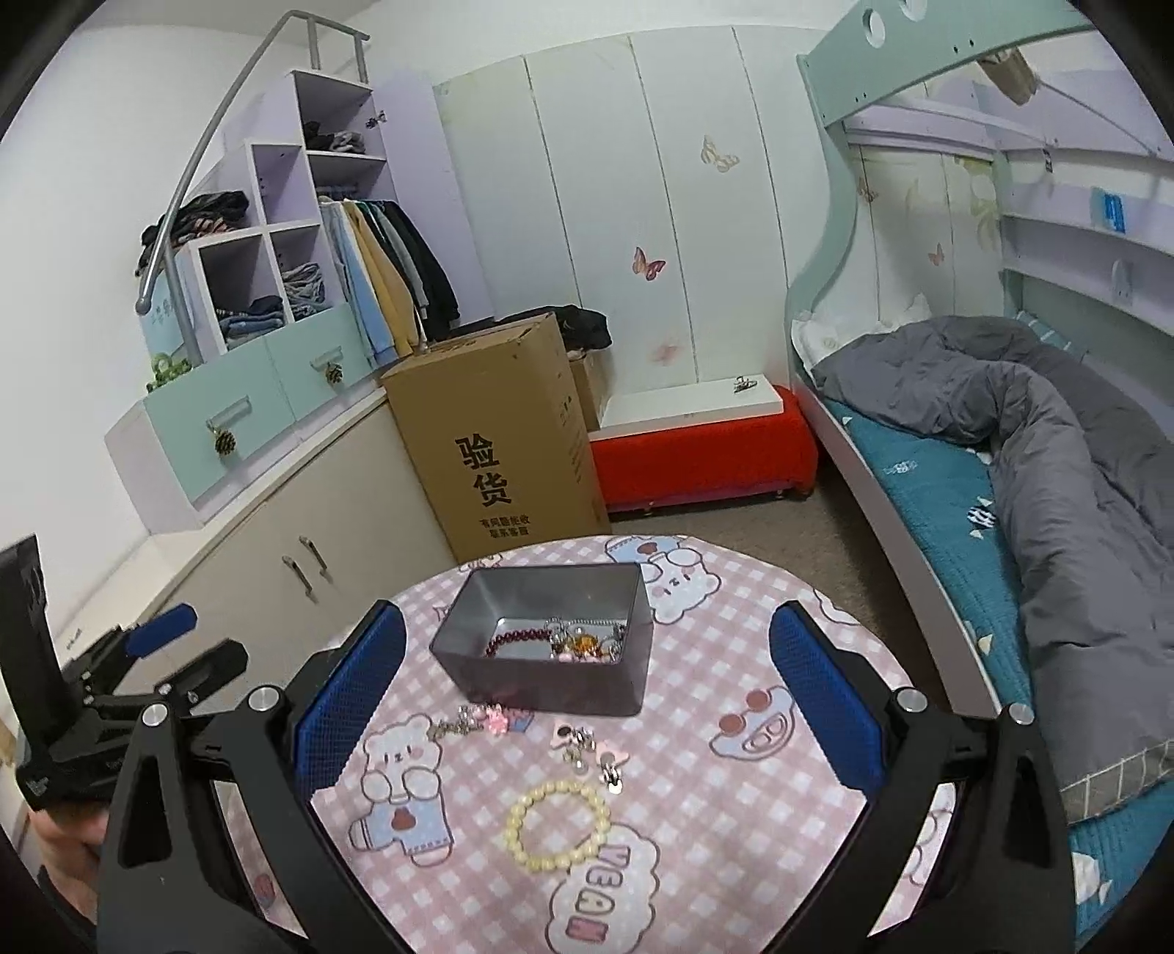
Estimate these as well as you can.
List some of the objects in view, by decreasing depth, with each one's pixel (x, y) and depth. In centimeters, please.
white pillow: [816, 337], 141.8 cm
large cardboard box: [491, 424], 114.4 cm
gray plastic box: [491, 602], 38.3 cm
pink charm keychain: [496, 722], 30.0 cm
yellow bead bracelet: [589, 848], 20.1 cm

